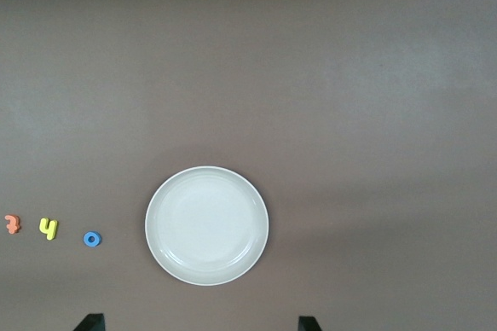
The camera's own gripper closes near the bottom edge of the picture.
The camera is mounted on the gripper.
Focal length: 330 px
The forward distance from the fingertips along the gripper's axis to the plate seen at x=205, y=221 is 0.39 meters.
